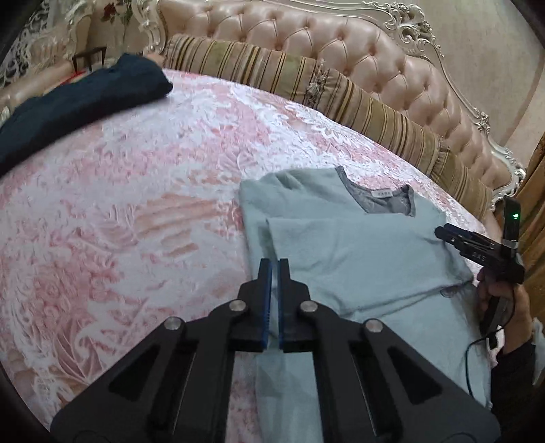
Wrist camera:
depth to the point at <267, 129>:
276 millimetres
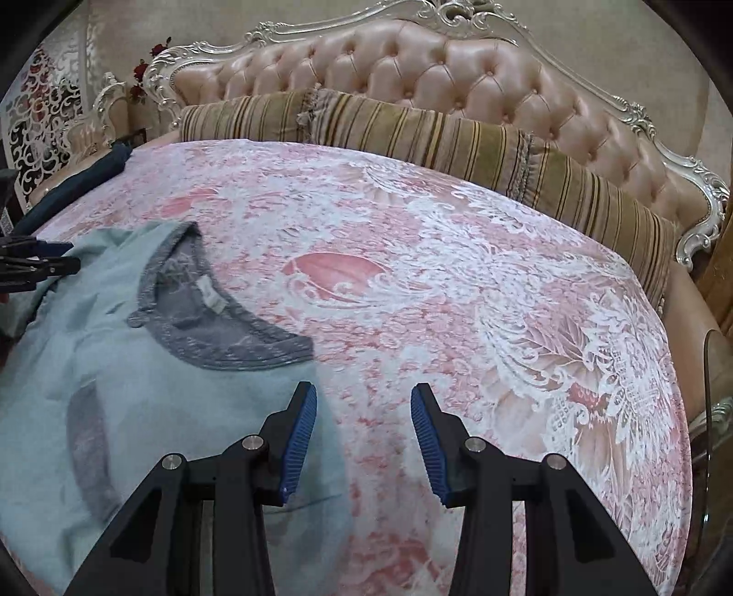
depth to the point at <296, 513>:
105 millimetres
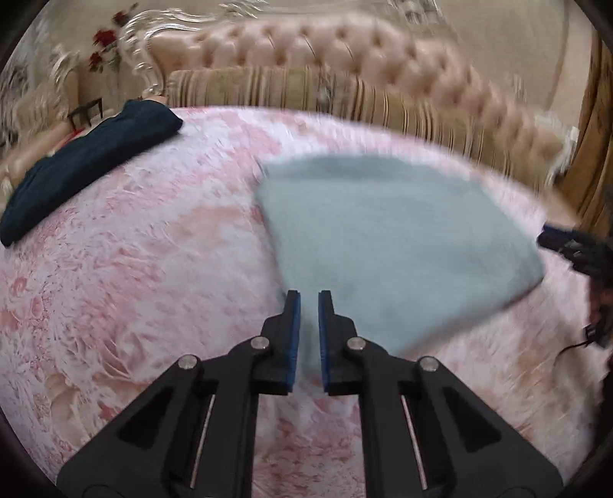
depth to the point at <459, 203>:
273 millimetres
